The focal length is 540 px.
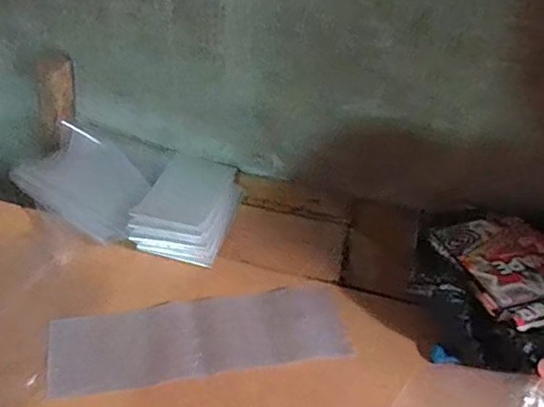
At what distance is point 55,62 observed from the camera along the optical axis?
82.5cm

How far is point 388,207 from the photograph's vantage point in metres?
0.85

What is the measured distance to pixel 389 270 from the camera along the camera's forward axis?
0.76m

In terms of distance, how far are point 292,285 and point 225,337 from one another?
127mm

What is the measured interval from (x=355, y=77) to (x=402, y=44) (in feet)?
0.23

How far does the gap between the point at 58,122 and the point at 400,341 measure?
0.65m

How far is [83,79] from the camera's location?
85.5cm

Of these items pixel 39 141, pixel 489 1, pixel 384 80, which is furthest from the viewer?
pixel 39 141

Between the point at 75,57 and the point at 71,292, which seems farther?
the point at 75,57

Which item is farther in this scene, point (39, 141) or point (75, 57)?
point (39, 141)

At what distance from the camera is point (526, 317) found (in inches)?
25.69

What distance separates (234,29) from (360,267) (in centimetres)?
37.1

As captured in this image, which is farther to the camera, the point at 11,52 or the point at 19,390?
the point at 11,52

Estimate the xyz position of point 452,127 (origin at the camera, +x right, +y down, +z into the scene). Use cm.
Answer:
(23.1, -9.9, 75.6)

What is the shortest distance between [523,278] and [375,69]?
309 millimetres

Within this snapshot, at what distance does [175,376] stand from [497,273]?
1.325 feet

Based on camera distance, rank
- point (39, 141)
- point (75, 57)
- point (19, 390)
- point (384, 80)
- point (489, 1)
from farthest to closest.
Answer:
1. point (39, 141)
2. point (75, 57)
3. point (384, 80)
4. point (489, 1)
5. point (19, 390)

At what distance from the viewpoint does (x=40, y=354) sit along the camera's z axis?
2.008 ft

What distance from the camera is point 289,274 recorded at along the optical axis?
2.488 feet

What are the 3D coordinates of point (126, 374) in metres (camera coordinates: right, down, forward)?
(-0.172, 0.202, 0.614)

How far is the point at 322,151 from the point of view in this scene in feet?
2.72

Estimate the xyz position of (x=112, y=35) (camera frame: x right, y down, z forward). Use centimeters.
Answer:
(-24.3, -25.5, 79.4)

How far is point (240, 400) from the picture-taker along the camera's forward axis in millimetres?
620
